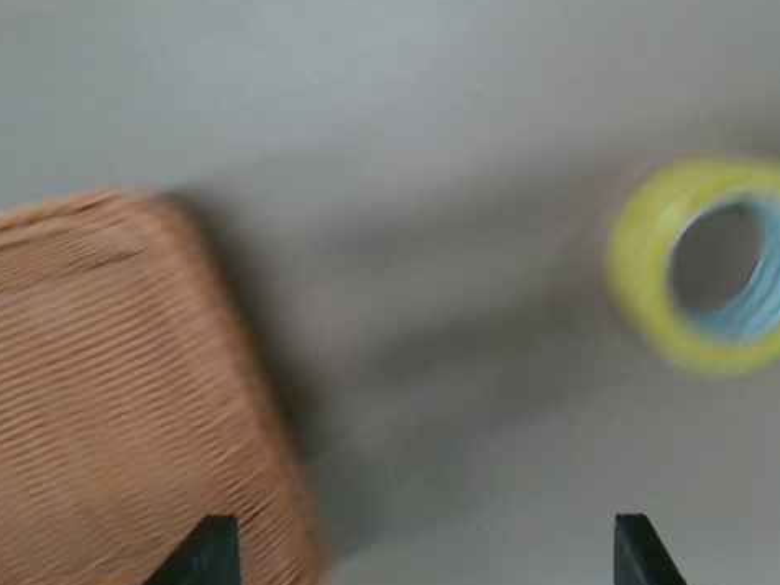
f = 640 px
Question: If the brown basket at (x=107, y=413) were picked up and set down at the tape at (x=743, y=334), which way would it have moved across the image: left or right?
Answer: right

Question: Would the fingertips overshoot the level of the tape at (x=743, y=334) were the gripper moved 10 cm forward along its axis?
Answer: nope

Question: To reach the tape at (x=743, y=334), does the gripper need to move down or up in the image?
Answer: up

